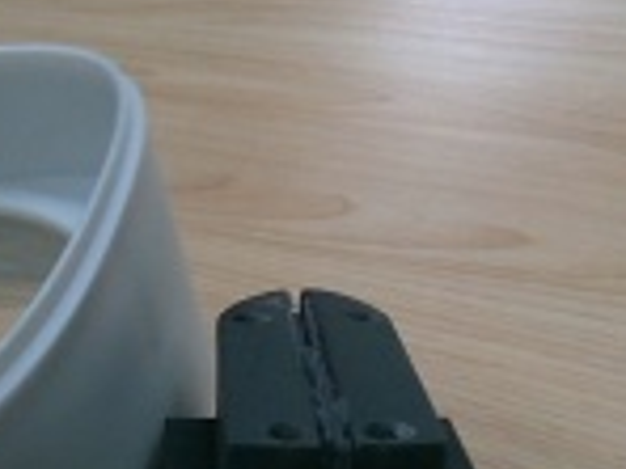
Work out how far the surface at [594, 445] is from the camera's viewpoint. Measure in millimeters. About 184 mm.
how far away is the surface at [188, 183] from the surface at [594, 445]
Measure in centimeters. Roughly 14.9 cm in a straight line.
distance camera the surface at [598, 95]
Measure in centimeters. It's 29.9 cm away.
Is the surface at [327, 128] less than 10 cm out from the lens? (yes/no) No.
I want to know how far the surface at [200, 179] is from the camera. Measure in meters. Looks like 0.286 m.
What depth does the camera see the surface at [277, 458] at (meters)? It's roughly 0.077 m from the lens.
